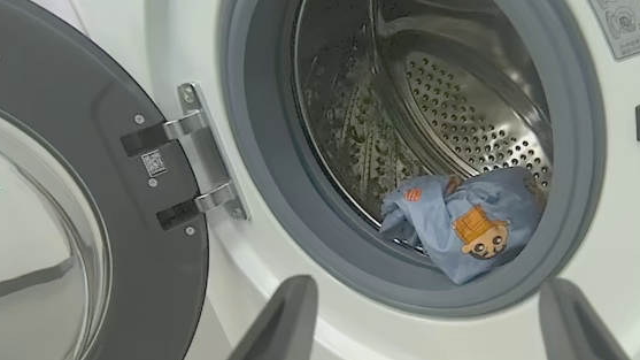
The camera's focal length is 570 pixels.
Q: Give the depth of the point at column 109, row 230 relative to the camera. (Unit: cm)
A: 48.9 centimetres
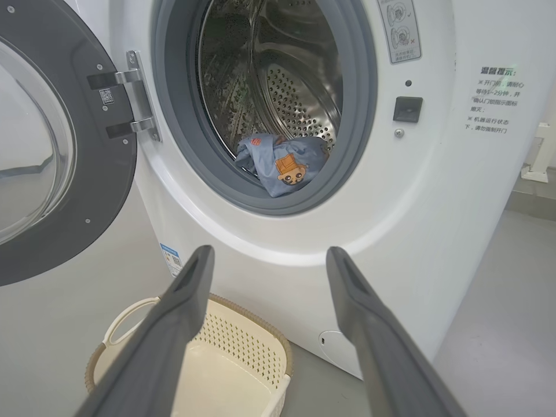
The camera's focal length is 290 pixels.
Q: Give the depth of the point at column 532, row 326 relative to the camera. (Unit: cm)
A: 54.9 centimetres
